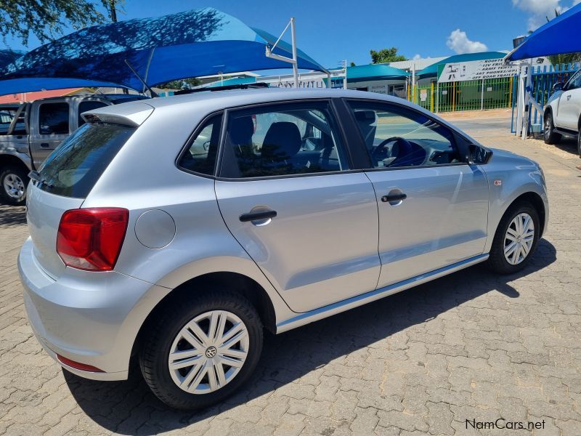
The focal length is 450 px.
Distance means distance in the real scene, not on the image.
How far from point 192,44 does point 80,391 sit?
322 inches

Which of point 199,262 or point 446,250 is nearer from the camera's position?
point 199,262

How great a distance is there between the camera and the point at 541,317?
11.1 feet

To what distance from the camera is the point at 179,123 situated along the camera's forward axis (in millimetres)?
2432

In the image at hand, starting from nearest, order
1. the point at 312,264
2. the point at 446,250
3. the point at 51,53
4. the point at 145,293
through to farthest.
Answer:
the point at 145,293, the point at 312,264, the point at 446,250, the point at 51,53

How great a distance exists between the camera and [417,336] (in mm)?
3217

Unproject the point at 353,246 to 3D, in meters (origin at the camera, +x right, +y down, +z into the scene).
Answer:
(0.41, 0.19, 2.90)

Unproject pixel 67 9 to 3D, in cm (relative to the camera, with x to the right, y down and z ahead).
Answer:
(-511, -479, 1023)

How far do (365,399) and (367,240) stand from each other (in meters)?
0.97

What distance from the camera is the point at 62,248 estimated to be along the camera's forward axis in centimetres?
225

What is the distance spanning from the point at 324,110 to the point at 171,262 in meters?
1.47

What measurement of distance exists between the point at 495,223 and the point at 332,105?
71.7 inches

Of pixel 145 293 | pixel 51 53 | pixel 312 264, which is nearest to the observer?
pixel 145 293

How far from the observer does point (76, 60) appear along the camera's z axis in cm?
894

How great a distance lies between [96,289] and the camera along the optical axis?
2.16 metres

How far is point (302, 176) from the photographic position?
2.76 m

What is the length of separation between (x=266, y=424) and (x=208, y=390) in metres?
0.38

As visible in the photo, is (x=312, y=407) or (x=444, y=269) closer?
(x=312, y=407)

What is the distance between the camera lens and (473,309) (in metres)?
3.56

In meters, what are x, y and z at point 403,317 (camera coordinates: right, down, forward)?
(0.89, 0.78, 3.49)

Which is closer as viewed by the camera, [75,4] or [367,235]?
[367,235]

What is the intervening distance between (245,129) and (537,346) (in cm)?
242

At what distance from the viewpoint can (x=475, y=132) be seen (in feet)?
52.5
